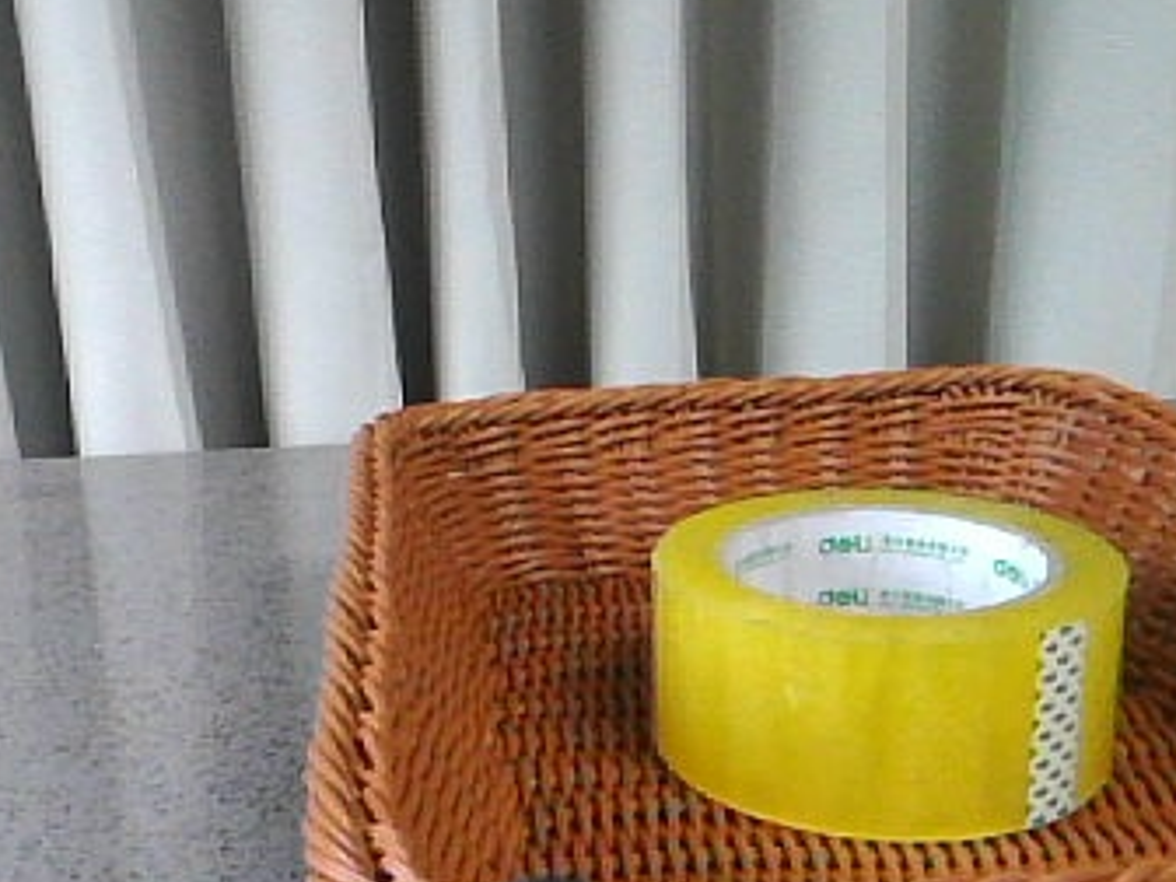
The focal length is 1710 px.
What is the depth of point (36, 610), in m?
0.594
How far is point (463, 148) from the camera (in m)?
0.751
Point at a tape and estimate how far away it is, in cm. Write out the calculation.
Position in the image: (887, 663)
Opposite edges: (656, 665), (1118, 665)
Apparent span = 1118 - 656 = 462 px
True span ≈ 10.7 cm
Depth = focal length * true span / apparent span = 1710 * 10.7 / 462 = 39.6 cm
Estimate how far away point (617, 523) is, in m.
0.563
